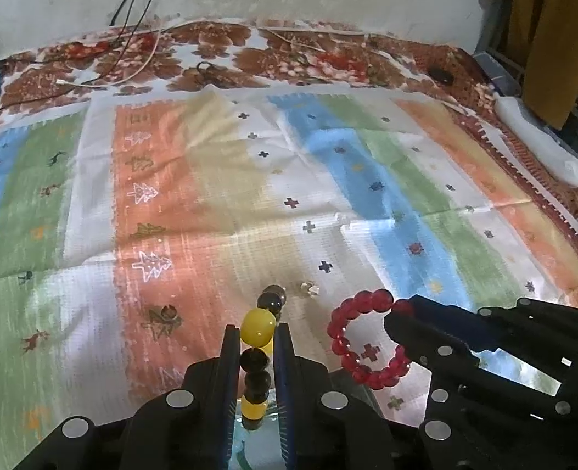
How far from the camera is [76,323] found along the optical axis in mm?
272

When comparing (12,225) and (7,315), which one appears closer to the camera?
(7,315)

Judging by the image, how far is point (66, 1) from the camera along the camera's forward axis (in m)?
0.605

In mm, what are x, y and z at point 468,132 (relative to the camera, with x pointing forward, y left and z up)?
(777, -480, 275)

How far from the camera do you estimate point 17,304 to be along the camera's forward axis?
262mm

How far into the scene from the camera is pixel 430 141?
67.5cm

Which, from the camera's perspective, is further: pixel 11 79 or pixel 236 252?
pixel 11 79

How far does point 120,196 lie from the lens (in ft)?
1.314

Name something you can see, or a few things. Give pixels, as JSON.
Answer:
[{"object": "red bead bracelet", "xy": [365, 340]}]

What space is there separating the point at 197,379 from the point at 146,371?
0.216 metres

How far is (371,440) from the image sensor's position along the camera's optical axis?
0.063 m

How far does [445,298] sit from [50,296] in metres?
0.455

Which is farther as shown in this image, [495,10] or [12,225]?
[495,10]

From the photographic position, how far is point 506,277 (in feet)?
1.423

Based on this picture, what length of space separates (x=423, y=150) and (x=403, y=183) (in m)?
0.158

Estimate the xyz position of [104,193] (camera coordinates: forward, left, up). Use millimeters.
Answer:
(398, 243, 58)

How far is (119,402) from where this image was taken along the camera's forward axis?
232 mm

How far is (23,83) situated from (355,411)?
90.9 centimetres
